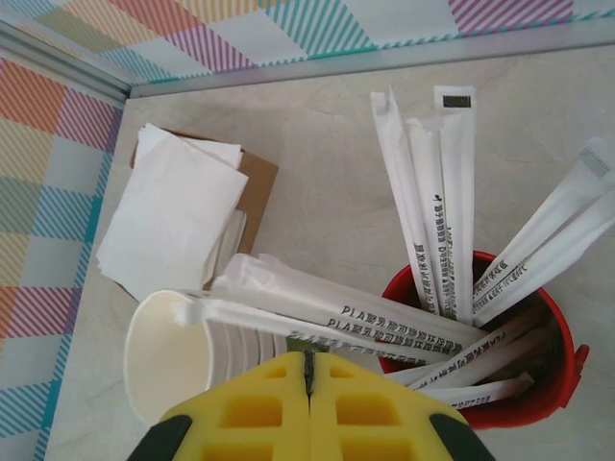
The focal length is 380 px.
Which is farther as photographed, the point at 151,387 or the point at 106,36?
the point at 106,36

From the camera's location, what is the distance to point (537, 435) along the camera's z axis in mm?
266

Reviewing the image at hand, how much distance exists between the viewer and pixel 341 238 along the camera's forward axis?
0.379 meters

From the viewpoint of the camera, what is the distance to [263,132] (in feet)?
1.516

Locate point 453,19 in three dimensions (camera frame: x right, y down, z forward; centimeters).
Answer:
(13.5, -19.1, 33.6)

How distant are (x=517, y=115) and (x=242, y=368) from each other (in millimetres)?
288

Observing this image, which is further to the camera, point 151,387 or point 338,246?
point 338,246

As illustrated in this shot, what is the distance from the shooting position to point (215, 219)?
395mm

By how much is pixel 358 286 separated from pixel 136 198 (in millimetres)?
309

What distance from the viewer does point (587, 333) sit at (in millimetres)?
259

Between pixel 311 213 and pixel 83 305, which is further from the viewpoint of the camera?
pixel 83 305

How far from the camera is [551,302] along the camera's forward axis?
180 millimetres

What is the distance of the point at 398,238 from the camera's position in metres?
0.346

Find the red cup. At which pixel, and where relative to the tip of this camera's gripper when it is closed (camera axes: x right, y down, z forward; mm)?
(562, 370), offset (130, 35, 97)

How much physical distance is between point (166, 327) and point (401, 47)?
1.140 ft

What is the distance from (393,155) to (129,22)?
45.6 centimetres

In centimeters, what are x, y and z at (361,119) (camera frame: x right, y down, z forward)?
(6.0, -11.5, 38.7)

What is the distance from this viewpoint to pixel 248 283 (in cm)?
17.6

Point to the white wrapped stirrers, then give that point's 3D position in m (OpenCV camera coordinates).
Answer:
(437, 221), at (0.065, -0.005, 0.183)
